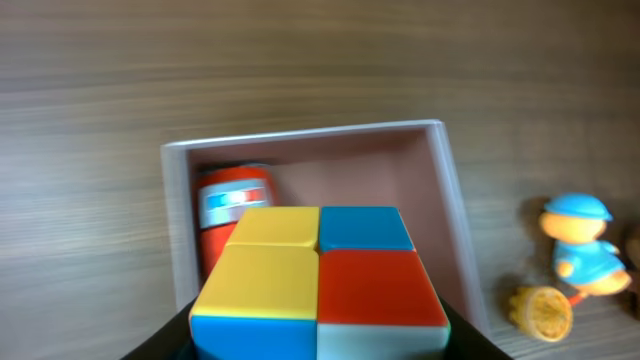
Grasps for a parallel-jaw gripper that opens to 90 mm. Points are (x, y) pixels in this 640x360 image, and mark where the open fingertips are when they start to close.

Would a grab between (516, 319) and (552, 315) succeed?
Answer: No

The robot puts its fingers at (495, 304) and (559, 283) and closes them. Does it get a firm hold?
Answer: No

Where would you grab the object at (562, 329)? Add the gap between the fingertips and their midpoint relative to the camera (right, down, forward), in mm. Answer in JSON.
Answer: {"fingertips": [[531, 348], [536, 275]], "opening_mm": 72, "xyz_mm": [218, 132, 328]}

